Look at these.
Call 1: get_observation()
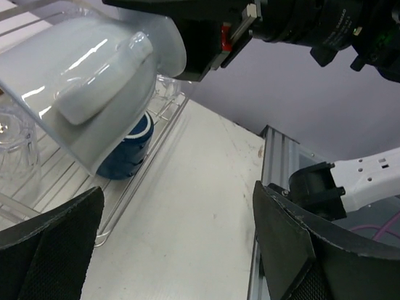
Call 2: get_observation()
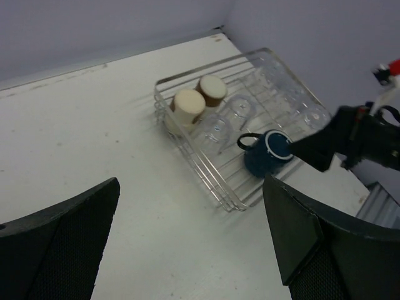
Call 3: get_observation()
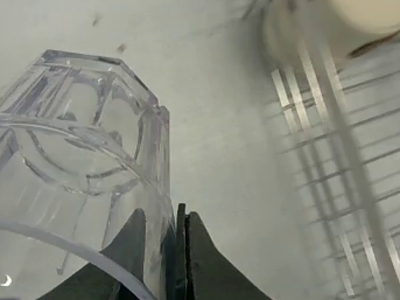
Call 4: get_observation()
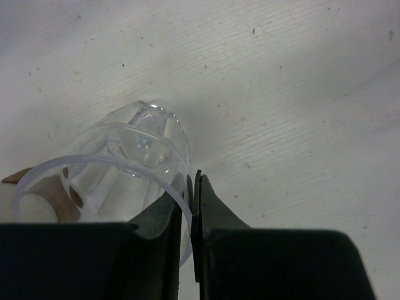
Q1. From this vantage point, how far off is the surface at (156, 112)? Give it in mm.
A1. The depth of the surface at (156, 112) is 195 millimetres.

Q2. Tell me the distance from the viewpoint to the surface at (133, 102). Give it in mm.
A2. The distance between the camera and the surface at (133, 102) comes out to 195 millimetres.

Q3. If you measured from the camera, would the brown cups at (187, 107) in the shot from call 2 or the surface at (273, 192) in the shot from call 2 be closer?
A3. Looking at the brown cups at (187, 107) in the shot from call 2 and the surface at (273, 192) in the shot from call 2, the camera sits closer to the surface at (273, 192) in the shot from call 2.

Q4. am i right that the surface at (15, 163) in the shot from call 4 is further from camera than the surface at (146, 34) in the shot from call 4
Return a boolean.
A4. True

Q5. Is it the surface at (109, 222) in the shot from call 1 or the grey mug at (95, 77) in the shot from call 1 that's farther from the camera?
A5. Between the surface at (109, 222) in the shot from call 1 and the grey mug at (95, 77) in the shot from call 1, the greater distance from the camera belongs to the surface at (109, 222) in the shot from call 1.

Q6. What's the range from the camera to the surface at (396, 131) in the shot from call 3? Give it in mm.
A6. Along the camera's viewing axis, the surface at (396, 131) in the shot from call 3 is 386 millimetres out.

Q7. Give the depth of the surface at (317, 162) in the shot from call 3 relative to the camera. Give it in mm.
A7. Along the camera's viewing axis, the surface at (317, 162) in the shot from call 3 is 363 millimetres out.

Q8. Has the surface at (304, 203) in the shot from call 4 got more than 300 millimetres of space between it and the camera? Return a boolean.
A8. False

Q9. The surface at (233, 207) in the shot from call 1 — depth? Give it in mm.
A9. The surface at (233, 207) in the shot from call 1 has a depth from the camera of 516 millimetres.

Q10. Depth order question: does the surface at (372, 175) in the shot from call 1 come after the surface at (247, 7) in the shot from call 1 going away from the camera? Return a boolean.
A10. True

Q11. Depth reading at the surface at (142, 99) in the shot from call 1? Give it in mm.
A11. The camera sees the surface at (142, 99) in the shot from call 1 at a depth of 166 millimetres.

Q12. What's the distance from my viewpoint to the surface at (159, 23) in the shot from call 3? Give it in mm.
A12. Seen from the camera, the surface at (159, 23) in the shot from call 3 lies at a depth of 341 millimetres.

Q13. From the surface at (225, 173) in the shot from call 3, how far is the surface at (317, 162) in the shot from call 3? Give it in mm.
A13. The distance separating the surface at (225, 173) in the shot from call 3 and the surface at (317, 162) in the shot from call 3 is roughly 78 millimetres.

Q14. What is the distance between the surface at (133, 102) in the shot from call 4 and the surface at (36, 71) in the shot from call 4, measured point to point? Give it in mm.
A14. The vector from the surface at (133, 102) in the shot from call 4 to the surface at (36, 71) in the shot from call 4 has a length of 79 millimetres.

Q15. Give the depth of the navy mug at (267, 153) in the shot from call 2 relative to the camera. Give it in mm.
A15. The navy mug at (267, 153) in the shot from call 2 has a depth from the camera of 513 millimetres.

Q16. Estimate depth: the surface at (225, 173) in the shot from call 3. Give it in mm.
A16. Relative to the camera, the surface at (225, 173) in the shot from call 3 sits at a depth of 341 millimetres.

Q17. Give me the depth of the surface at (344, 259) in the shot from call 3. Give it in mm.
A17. The camera depth at the surface at (344, 259) in the shot from call 3 is 359 millimetres.

